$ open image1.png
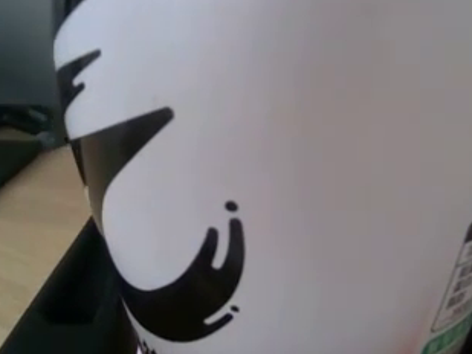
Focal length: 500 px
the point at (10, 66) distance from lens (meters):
0.391
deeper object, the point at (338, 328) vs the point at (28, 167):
point at (28, 167)
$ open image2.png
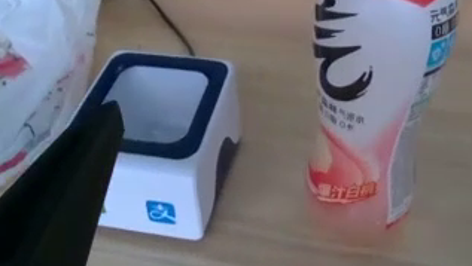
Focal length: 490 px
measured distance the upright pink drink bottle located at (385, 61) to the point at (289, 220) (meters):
0.148
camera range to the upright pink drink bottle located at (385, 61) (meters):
0.204
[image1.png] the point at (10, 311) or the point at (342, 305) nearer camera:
point at (342, 305)
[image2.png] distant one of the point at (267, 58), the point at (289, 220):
point at (267, 58)
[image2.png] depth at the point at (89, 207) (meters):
0.101
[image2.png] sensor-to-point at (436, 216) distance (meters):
0.314
